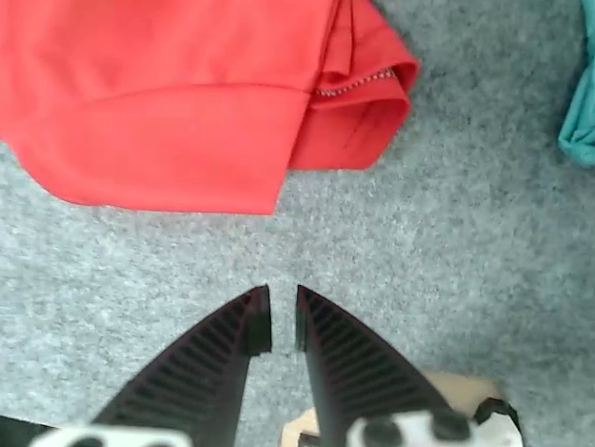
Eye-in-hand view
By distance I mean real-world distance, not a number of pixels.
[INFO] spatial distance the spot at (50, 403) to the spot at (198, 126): 20 cm.
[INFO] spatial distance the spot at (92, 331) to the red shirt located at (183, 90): 15 cm.
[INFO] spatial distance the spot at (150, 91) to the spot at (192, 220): 7 cm.
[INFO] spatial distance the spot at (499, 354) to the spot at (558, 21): 17 cm.
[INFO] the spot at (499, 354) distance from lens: 24 cm.
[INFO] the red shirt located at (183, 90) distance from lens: 18 cm.
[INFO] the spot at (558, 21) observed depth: 19 cm.
